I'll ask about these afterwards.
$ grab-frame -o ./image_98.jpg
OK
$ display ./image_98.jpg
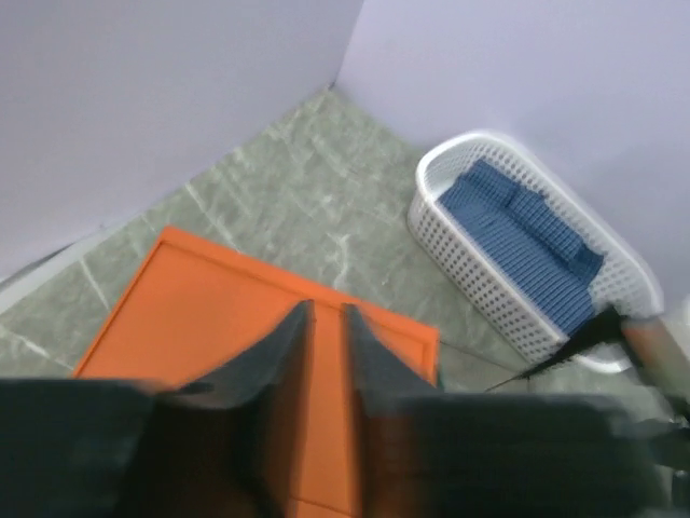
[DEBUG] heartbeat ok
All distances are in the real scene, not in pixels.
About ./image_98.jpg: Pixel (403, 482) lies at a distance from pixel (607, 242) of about six hundred ninety-three millimetres.
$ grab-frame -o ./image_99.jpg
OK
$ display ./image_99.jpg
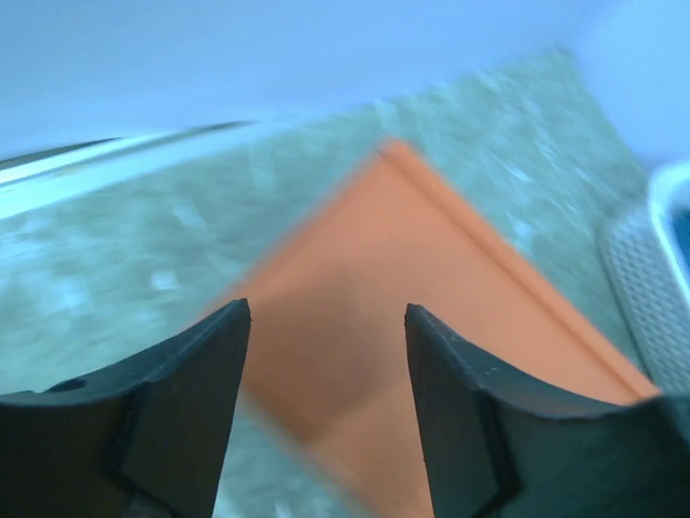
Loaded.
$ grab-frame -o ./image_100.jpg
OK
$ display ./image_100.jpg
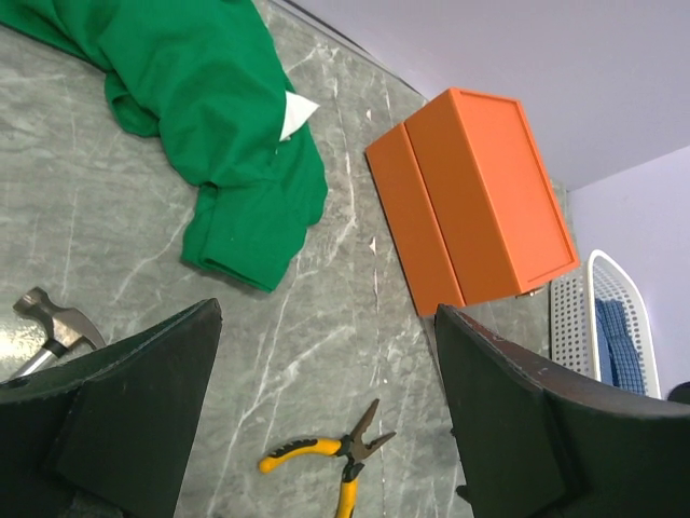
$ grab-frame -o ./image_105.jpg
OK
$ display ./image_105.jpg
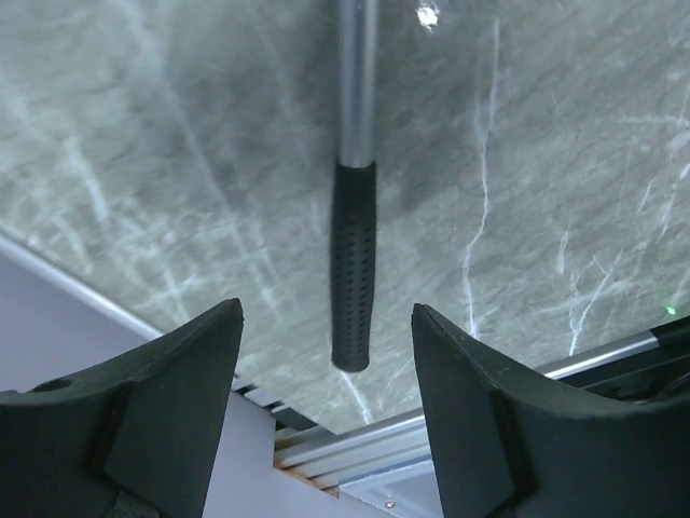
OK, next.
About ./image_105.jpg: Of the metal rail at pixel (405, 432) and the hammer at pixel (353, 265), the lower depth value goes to the hammer.
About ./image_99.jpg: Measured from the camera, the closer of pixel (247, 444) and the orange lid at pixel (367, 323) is the orange lid at pixel (367, 323).
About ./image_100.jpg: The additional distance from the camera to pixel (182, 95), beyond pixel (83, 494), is two hundred ninety-one millimetres.
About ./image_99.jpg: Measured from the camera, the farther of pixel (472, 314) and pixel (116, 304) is pixel (116, 304).
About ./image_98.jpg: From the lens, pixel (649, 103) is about five hundred twenty-seven millimetres away.
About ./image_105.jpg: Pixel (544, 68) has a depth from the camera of one hundred thirty-seven millimetres.
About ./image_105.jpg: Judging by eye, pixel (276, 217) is one hundred seventy-five millimetres from the camera.
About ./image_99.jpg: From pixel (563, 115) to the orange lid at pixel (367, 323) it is four hundred eighty-eight millimetres.
